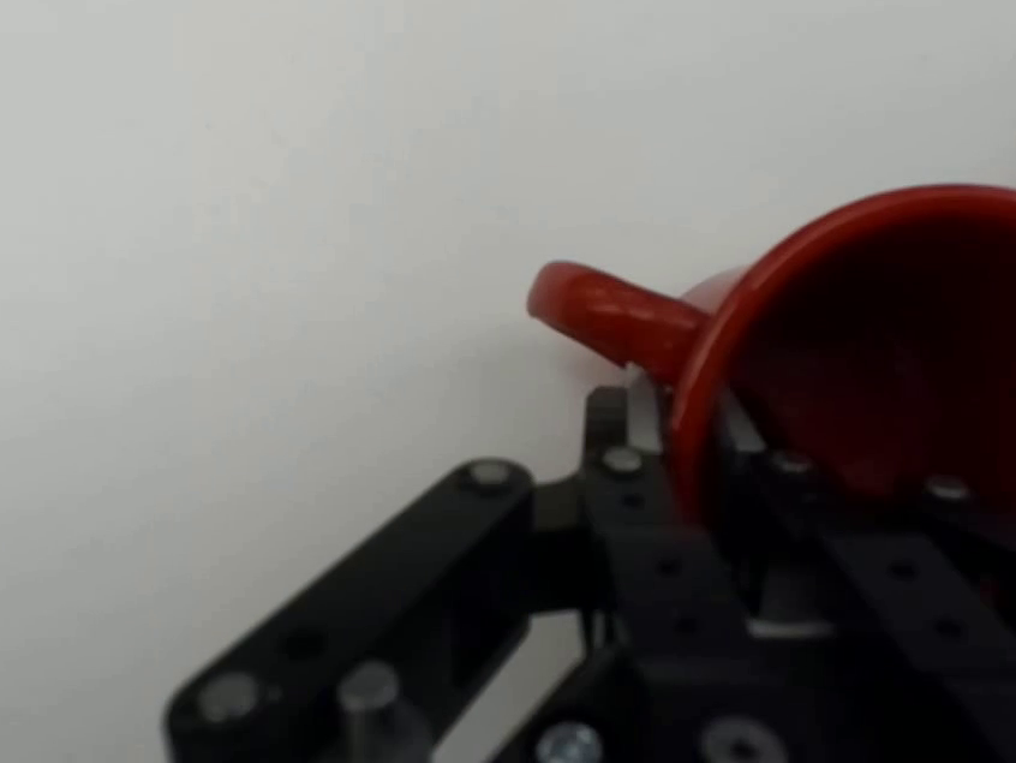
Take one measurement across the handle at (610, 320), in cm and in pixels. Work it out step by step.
Actual span: about 1.5 cm
Opposite edges: (597, 351), (628, 282)
Span in the image = sqrt((628 - 597)^2 + (351 - 282)^2) = 76 px
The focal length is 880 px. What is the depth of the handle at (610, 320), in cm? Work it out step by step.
Depth = focal length * actual span / span in the image = 880 * 1.5 / 76 = 17.4 cm
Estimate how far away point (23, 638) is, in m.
0.21
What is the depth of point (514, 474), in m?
0.12
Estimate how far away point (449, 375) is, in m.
0.22
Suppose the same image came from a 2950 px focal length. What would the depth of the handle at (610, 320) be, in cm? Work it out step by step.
Depth = focal length * actual span / span in the image = 2950 * 1.5 / 76 = 58.2 cm
